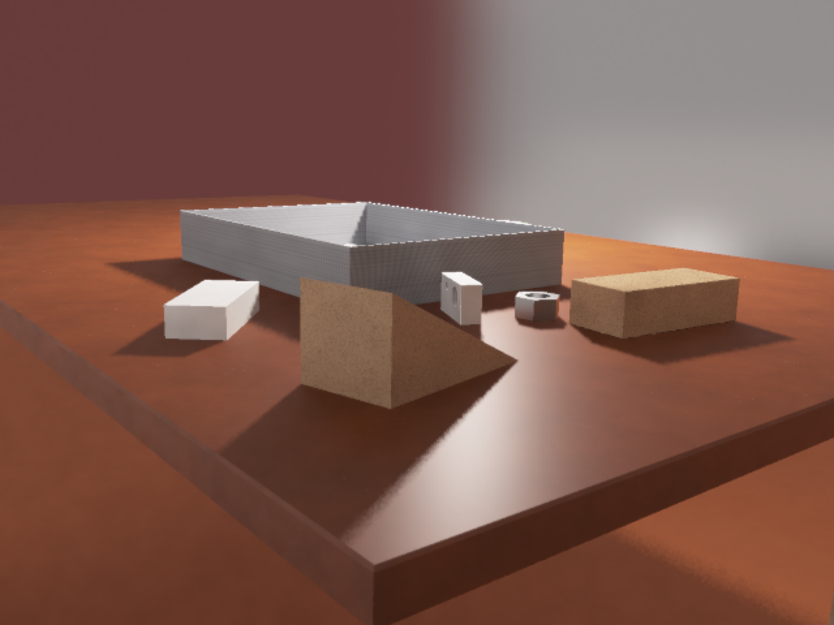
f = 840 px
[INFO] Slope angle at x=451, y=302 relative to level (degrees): 85
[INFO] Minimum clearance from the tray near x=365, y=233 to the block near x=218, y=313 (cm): 6
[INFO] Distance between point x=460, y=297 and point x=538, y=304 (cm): 8
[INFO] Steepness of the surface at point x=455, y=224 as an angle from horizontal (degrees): 90
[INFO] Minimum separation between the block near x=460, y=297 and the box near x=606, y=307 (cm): 8
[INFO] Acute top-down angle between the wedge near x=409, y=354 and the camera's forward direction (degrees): 38
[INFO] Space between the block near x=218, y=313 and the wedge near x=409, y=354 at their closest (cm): 13
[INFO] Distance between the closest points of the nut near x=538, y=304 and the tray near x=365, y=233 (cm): 8
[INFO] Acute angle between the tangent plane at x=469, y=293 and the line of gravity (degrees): 0
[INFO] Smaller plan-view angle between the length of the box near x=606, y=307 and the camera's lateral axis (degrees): 33
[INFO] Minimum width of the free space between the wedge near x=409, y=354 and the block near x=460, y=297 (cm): 7
